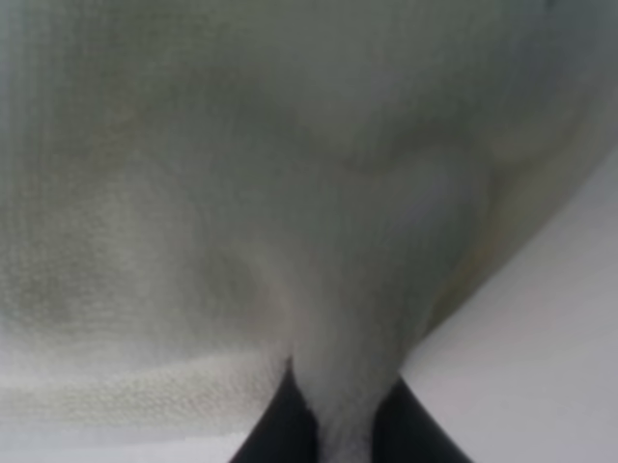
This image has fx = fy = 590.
- Quick check: how far is the surface at (432,390) from the surface at (529,281)? Roughly is fine.
- 3 cm
- Estimate how far from the lens the surface at (597,434) is. Roughly is fine.
- 12 cm
- how far between the surface at (508,230) and the surface at (597,434)
Roughly is fine.
- 5 cm
- What's the range from the camera to the surface at (432,390)? Roughly is fine.
- 12 cm
- From the surface at (458,341), how far is the surface at (552,283)? Roughly is fine.
- 2 cm
- Checking: how far is the surface at (552,283) from my camera right now? Roughly is fine.
- 11 cm
- Please report the distance between the lens and the surface at (470,292). Roughly is fine.
- 12 cm
- Say the depth of the surface at (458,341). Roughly is fine.
- 12 cm
